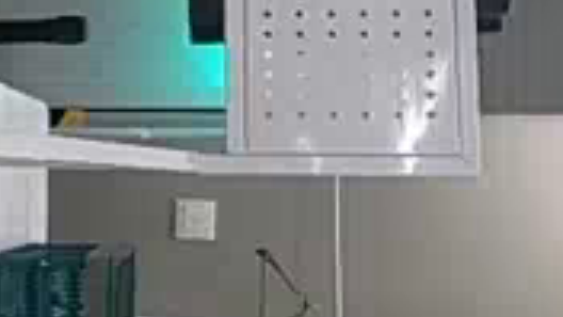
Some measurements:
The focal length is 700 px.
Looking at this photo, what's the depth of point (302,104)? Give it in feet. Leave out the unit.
1.8
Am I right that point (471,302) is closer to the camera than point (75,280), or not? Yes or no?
no
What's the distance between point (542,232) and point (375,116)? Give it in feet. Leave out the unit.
6.1
